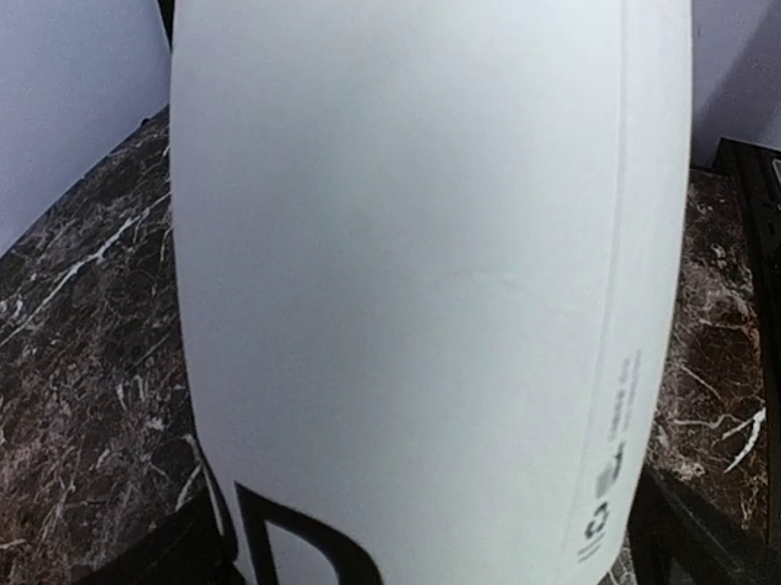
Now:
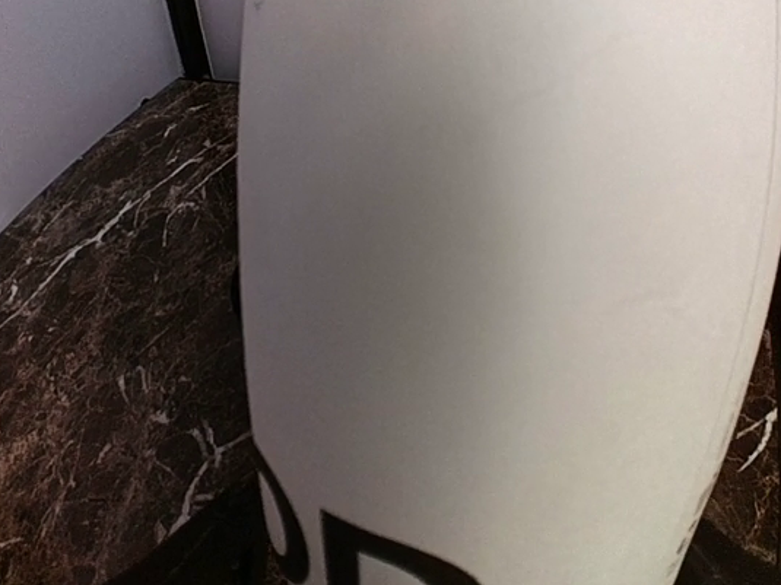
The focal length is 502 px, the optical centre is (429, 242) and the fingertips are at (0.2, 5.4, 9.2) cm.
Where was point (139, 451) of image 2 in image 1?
[135, 456]
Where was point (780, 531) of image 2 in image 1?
[768, 532]
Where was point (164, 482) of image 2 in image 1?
[158, 485]
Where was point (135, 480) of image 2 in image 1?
[131, 484]
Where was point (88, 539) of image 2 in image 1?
[86, 539]
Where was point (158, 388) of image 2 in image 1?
[154, 396]
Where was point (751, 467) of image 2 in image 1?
[737, 468]
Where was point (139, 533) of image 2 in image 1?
[134, 534]
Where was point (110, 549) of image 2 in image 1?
[107, 549]
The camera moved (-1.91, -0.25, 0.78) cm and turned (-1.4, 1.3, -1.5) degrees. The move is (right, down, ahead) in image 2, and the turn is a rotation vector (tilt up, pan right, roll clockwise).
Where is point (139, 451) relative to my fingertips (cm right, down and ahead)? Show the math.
In image 1: (135, 456)
Lens distortion: too large to triangulate
Depth ≈ 25.3 cm
Right of the camera ≈ -17.8 cm
Down from the camera ≈ 12.8 cm
From the fingertips = (right, down, depth) − fingertips = (-17.8, 12.8, 25.3) − (0.2, 5.4, 9.2) = (-18.0, 7.4, 16.1) cm
Would closing now pinch that exact spot? no
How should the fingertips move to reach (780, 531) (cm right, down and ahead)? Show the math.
In image 1: (768, 532)
Lens distortion: too large to triangulate
Depth ≈ 20.6 cm
Right of the camera ≈ 20.2 cm
Down from the camera ≈ 16.7 cm
From the fingertips = (right, down, depth) − fingertips = (20.2, 16.7, 20.6) − (0.2, 5.4, 9.2) = (20.0, 11.3, 11.4) cm
Would closing now pinch that exact spot? no
